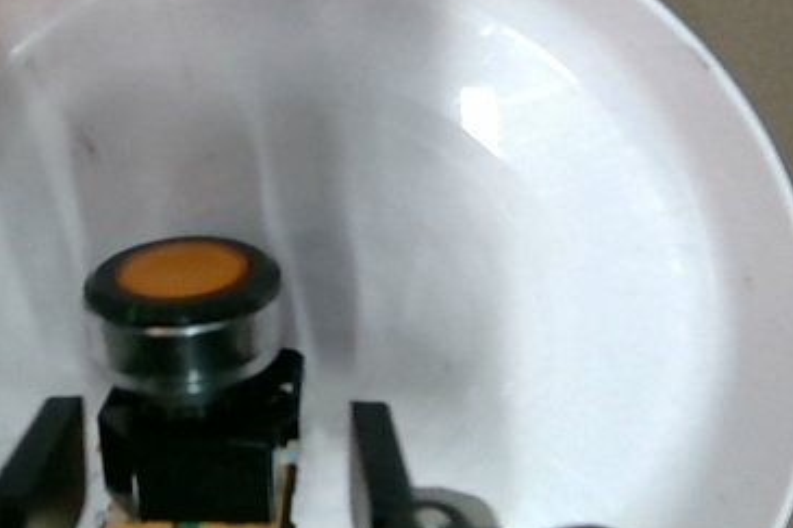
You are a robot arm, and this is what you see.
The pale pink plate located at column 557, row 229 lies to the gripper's right.
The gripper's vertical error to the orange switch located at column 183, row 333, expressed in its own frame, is 3.2 cm up.
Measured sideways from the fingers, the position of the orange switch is 0.4 cm to the left.
